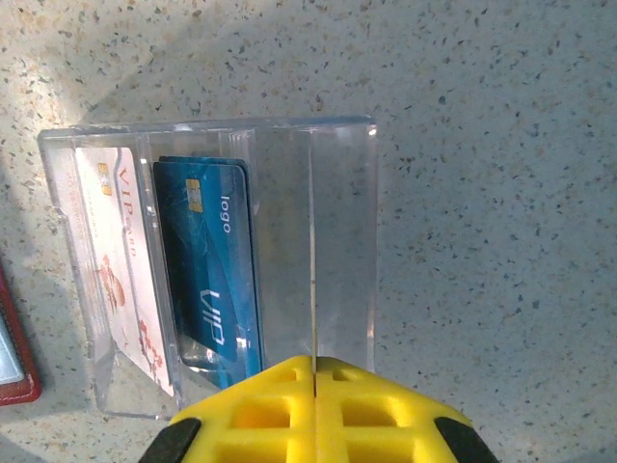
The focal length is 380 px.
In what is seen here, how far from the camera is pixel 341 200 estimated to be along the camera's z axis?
166mm

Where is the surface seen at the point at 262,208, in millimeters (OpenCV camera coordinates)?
(-21, -12, 165)

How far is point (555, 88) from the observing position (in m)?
0.158

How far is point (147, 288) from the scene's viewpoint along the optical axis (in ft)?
0.429

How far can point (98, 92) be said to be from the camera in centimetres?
15.2

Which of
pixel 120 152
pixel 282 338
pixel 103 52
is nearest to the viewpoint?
pixel 120 152

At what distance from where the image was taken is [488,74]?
0.155m

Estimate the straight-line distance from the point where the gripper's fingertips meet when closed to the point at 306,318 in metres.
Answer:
0.085

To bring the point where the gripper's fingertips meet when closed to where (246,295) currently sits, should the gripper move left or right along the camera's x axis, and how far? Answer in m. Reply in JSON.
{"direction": "left", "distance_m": 0.022}

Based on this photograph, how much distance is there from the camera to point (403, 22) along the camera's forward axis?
149 millimetres

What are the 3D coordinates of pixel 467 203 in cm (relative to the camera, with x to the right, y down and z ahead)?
(7.1, -1.5, 17.0)

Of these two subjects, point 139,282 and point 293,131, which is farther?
point 293,131

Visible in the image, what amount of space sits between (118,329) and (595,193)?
8.75 inches

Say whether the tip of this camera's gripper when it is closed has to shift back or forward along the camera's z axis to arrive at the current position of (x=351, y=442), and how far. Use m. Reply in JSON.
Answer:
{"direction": "back", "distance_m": 0.036}

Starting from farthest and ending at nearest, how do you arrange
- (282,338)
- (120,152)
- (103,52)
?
(282,338)
(103,52)
(120,152)

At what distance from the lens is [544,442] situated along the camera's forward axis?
0.684ft

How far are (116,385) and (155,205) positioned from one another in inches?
4.77

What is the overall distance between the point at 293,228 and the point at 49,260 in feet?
0.369

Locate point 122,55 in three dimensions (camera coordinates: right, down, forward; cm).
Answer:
(-7.4, -7.2, 14.9)

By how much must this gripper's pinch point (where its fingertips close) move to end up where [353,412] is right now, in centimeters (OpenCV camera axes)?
(0.7, -0.1, -2.2)

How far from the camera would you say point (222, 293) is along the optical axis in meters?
0.128

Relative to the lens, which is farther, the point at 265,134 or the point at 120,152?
the point at 265,134

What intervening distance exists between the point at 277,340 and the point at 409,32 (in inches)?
5.73

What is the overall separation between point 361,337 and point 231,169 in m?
0.112

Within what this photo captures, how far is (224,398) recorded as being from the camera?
0.227 ft

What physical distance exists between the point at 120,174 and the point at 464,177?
0.138m

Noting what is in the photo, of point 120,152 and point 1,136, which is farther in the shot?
point 1,136
